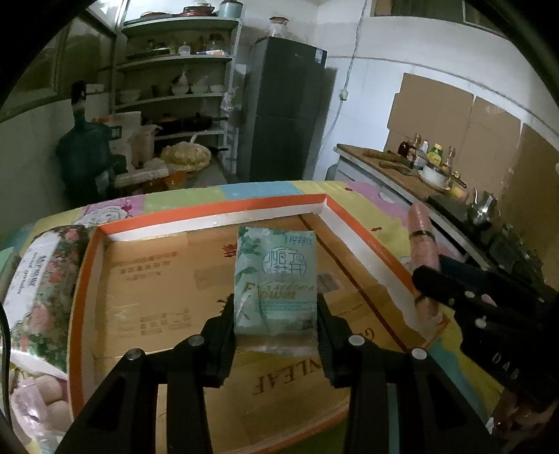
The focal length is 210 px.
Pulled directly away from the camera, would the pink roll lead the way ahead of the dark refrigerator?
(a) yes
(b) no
b
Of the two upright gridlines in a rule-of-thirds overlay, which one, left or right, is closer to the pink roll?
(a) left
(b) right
b
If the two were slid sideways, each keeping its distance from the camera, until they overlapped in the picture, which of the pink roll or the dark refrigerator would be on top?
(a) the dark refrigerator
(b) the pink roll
b
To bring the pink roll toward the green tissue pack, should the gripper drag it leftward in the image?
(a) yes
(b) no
a
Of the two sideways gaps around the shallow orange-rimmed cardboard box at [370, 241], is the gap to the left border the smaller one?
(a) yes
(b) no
b
